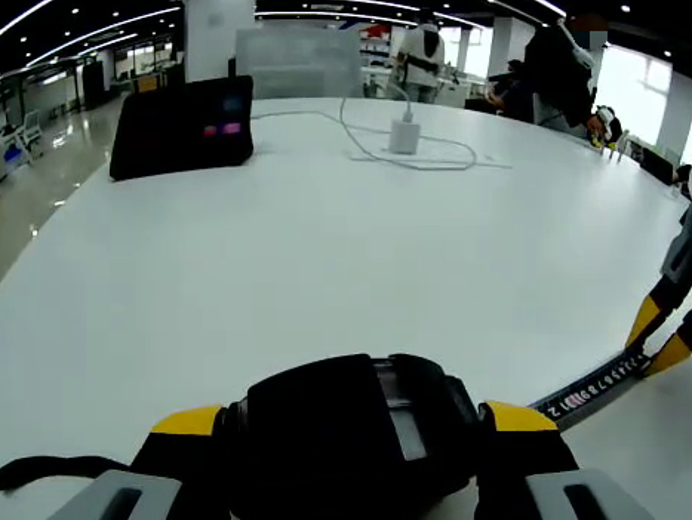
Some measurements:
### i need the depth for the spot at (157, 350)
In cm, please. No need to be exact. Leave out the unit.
18

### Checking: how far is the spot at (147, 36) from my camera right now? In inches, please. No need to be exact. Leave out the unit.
148

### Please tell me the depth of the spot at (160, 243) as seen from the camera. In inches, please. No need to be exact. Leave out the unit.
11

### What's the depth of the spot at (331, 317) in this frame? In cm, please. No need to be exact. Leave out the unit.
21

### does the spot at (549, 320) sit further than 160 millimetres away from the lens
yes

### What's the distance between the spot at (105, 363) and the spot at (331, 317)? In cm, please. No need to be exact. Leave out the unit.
17

